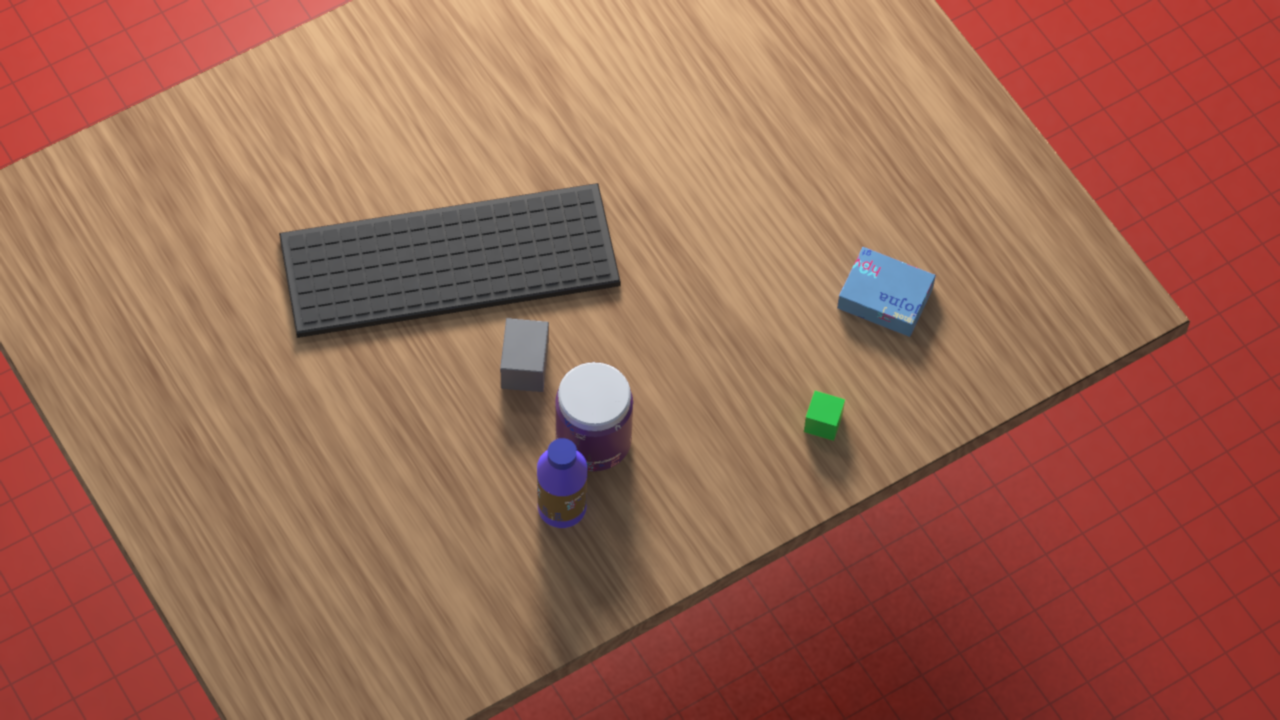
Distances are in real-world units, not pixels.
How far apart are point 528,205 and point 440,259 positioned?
4.67 inches

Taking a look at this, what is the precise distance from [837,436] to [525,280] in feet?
1.257

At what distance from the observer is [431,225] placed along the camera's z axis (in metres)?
3.687

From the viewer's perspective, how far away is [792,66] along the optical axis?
150.44 inches

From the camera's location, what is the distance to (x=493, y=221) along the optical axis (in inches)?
145.33

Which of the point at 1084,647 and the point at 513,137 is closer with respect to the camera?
the point at 513,137

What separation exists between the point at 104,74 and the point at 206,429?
4.019 ft

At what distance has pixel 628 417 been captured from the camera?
349.8 cm

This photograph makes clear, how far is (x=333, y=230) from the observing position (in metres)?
3.681

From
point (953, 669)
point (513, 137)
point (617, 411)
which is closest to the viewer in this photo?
point (617, 411)

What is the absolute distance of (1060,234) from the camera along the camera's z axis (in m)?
3.718

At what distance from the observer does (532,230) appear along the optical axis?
12.107 ft

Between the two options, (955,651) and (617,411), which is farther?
(955,651)

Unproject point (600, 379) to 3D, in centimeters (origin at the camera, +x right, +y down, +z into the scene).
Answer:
(-4.1, 2.0, 349.7)

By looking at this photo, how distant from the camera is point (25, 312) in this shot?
11.949 ft

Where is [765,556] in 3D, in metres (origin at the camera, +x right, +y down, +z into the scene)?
(0.132, 0.207, 3.520)

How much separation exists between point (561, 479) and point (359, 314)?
0.339m
